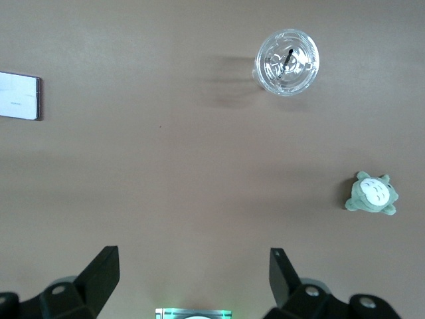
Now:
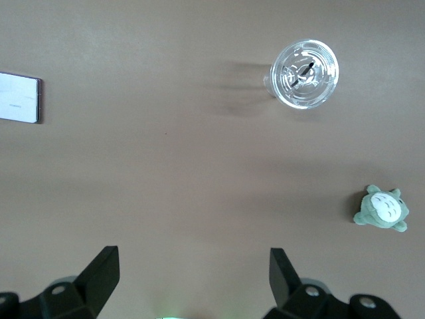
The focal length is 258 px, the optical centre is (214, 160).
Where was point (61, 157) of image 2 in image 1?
[60, 152]
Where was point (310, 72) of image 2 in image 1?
[292, 60]
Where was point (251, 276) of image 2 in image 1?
[248, 264]
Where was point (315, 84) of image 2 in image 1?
[297, 71]
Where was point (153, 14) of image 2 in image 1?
[145, 13]
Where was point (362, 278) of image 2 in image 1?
[356, 264]
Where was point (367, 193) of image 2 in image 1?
[357, 179]
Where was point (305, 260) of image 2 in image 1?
[299, 247]
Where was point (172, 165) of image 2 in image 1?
[167, 157]
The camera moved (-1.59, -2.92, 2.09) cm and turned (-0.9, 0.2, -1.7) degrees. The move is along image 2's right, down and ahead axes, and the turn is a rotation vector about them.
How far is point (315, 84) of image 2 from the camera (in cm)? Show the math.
Match in image 1: (297, 71)
Lens distortion: small
With the camera's turn undone = (297, 71) rotated by (0.9, -0.2, 1.7) degrees = (299, 69)
Parallax in x = 299 − 315 = -16 px
Pixels from centre = 299 − 214 = 85 px
Depth = (focal length × move right − pixels from centre × move ahead) / parallax = (258 × (-1.59) − 85 × 2.09) / (-16) = (-410.22 − 177.65) / (-16) = -587.87 / (-16) = 36.7 cm
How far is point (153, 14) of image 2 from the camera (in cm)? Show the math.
Match in image 1: (145, 13)
Lens distortion: small
With the camera's turn undone = (145, 13) rotated by (0.9, -0.2, 1.7) degrees = (148, 5)
Parallax in y = 5 − 14 = -9 px, too small to triangulate
Depth by eye ≈ 47.3 cm
